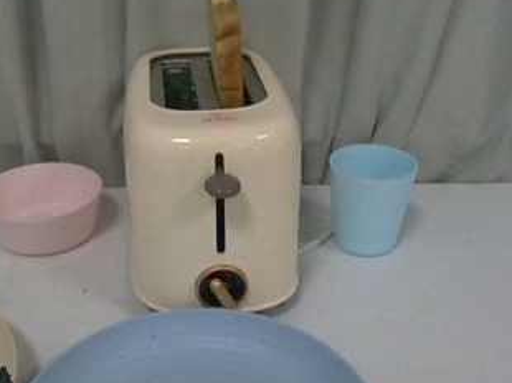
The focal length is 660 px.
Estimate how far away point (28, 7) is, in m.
0.61
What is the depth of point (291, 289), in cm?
52.5
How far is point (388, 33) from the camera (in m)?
0.61
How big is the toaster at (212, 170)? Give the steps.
Physical size ≈ 19.5 cm
Edge pixels: (212, 73), (212, 306)
Size in pixels = 306 − 73 = 233 px
